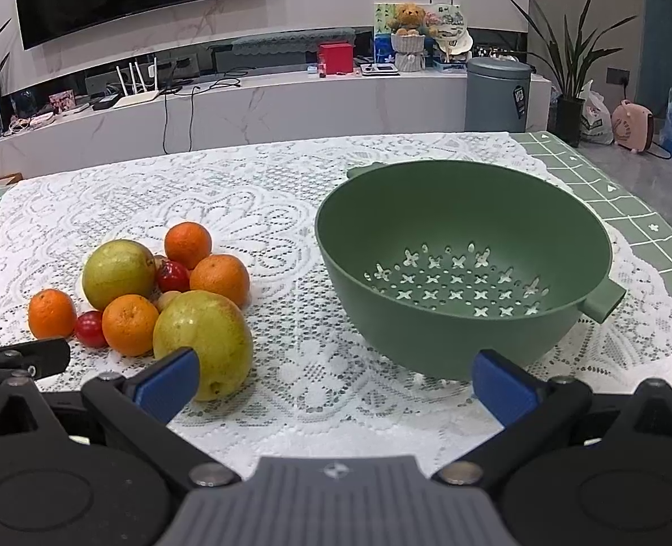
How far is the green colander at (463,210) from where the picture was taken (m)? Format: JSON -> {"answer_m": 0.356}
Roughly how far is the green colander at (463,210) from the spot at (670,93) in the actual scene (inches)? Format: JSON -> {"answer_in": 90.5}
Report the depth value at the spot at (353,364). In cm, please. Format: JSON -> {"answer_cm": 28.1}
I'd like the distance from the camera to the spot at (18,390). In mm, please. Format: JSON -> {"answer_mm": 70}
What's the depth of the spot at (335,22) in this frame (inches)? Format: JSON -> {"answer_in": 64.1}
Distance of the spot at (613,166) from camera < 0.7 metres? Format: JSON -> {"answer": false}
